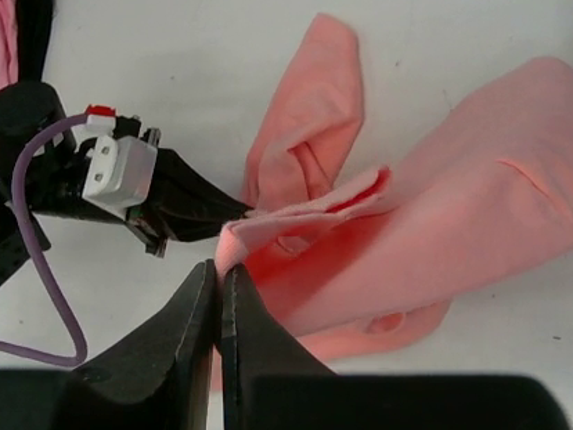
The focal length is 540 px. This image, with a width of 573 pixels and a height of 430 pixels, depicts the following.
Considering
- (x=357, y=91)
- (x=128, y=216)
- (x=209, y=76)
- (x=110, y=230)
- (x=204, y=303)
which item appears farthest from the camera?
(x=110, y=230)

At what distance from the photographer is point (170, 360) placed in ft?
0.26

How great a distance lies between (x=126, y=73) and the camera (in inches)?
25.88

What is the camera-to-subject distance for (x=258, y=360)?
8.1 centimetres

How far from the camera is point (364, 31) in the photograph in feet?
1.65

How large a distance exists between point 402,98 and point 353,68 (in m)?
0.06

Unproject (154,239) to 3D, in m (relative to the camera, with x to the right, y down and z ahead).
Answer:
(-0.117, 0.022, 0.473)

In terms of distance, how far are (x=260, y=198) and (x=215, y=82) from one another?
0.15 metres

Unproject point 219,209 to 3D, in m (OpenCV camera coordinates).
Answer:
(-0.059, -0.005, 0.468)

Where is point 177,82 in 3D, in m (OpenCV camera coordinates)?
(-0.125, -0.153, 0.615)

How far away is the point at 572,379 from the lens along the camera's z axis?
41.0cm

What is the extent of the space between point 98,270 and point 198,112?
239 millimetres

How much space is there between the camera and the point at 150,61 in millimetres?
638

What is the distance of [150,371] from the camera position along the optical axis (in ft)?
0.24

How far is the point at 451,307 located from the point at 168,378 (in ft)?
1.37

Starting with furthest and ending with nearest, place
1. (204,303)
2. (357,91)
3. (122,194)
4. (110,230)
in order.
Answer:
(110,230)
(357,91)
(122,194)
(204,303)

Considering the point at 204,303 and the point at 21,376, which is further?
the point at 204,303

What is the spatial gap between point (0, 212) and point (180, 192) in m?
0.14

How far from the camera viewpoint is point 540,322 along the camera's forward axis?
0.42m

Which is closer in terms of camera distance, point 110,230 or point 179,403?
point 179,403

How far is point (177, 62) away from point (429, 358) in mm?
414

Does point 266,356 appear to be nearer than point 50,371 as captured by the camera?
No

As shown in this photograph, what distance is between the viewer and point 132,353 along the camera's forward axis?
82 mm
